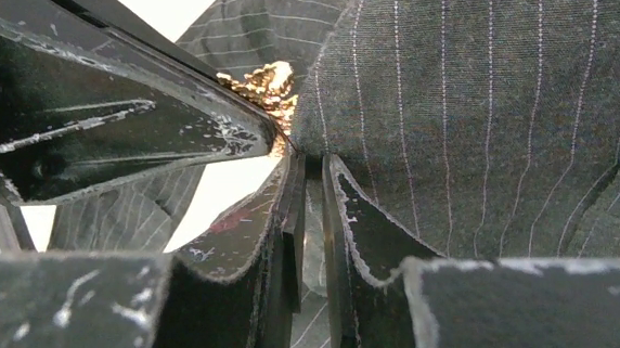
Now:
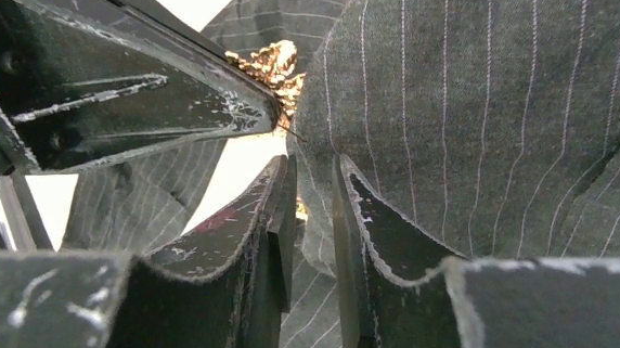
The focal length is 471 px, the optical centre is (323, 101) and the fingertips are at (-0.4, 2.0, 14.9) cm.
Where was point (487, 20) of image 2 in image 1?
[488, 31]
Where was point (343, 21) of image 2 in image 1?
[334, 35]
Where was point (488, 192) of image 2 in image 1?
[495, 211]
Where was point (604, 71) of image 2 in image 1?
[616, 81]
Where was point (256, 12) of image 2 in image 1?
[241, 13]
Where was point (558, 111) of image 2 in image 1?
[567, 122]
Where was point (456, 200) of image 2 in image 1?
[462, 219]
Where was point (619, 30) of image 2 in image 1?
out of view
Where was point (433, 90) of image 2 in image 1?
[431, 106]
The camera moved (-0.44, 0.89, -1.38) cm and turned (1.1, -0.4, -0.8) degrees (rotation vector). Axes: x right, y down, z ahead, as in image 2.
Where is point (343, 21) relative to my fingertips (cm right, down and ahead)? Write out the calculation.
Match in image 1: (334, 35)
Lens distortion: small
With the camera's turn undone = (334, 35) rotated by (-1.1, 0.4, 0.8) degrees = (338, 44)
Disparity in y = 44 - 21 = 23 px
Pixels from centre = 44 - 101 = -57 px
Depth = (focal length * move down - pixels from centre * move ahead) / disparity = (471 * 0.89 - (-57) * (-1.38)) / 23 = (419.19 - 78.66) / 23 = 340.53 / 23 = 14.8 cm
Right of the camera = (x - centre x) * depth / focal length = (343 - 323) * 14.8 / 471 = 0.6 cm
Down from the camera = (y - centre y) * depth / focal length = (21 - 101) * 14.8 / 471 = -2.5 cm
From the fingertips = (right, down, depth) - fingertips = (0.6, -2.5, 14.8) - (-0.4, 2.0, 14.9) = (1.0, -4.5, -0.1) cm
Between the fingers? no
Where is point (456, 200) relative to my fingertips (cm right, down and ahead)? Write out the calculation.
Match in image 1: (462, 219)
Lens distortion: small
With the camera's turn undone = (462, 219) rotated by (-1.1, 0.4, 0.8) degrees = (465, 231)
Disparity in y = 231 - 200 = 31 px
Pixels from centre = 231 - 101 = 130 px
Depth = (focal length * move down - pixels from centre * move ahead) / disparity = (471 * 0.89 - 130 * (-1.38)) / 31 = (419.19 - (-179.4)) / 31 = 598.59 / 31 = 19.3 cm
Right of the camera = (x - centre x) * depth / focal length = (456 - 323) * 19.3 / 471 = 5.4 cm
Down from the camera = (y - centre y) * depth / focal length = (200 - 101) * 19.3 / 471 = 4.1 cm
From the fingertips = (right, down, depth) - fingertips = (5.4, 4.1, 19.3) - (-0.4, 2.0, 14.9) = (5.8, 2.1, 4.4) cm
Between the fingers? no
